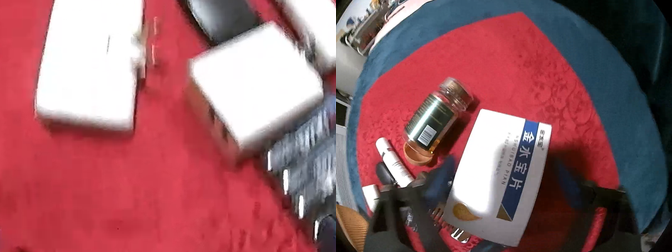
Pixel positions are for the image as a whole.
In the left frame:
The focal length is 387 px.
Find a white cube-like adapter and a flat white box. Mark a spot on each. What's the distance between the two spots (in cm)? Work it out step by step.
White cube-like adapter: pixel (254, 89), depth: about 14.9 cm
Flat white box: pixel (94, 52), depth: about 16.0 cm
Offset across the image: about 6.7 cm
Depth offset = 16.0 - 14.9 = 1.1 cm
Total distance = sqrt(offset across the image^2 + depth offset^2) = sqrt(6.7^2 + 1.1^2) = 6.8 cm
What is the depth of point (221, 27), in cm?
17.6
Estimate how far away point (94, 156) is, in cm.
15.2
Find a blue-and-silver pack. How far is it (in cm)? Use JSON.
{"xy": [326, 164], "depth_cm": 15.4}
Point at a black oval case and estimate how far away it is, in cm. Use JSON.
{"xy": [213, 1], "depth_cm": 18.0}
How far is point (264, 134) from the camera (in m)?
0.147
